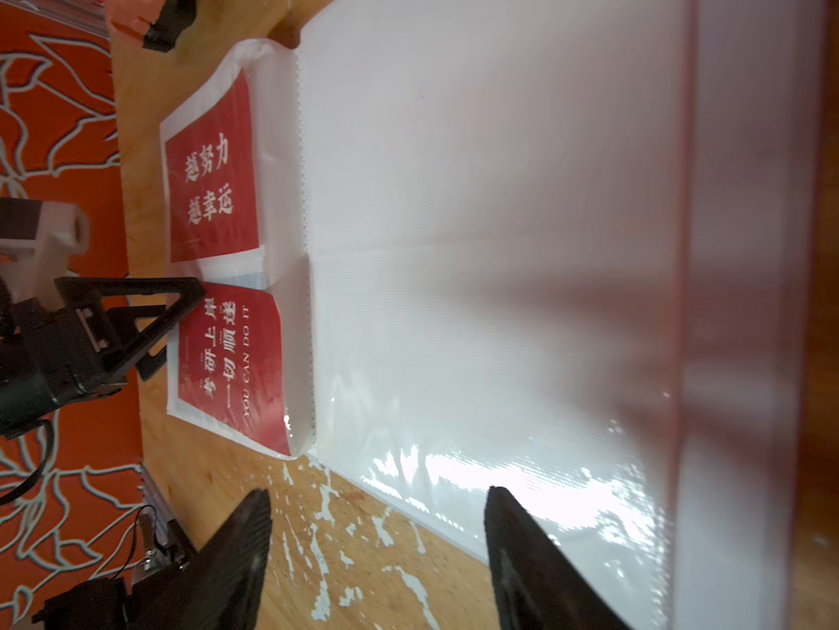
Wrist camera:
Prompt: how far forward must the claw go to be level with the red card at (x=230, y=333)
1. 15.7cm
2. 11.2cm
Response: 1. 15.7cm

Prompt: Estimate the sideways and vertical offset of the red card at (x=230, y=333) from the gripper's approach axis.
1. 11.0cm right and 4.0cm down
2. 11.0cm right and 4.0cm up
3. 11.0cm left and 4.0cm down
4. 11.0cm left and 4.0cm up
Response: 3. 11.0cm left and 4.0cm down

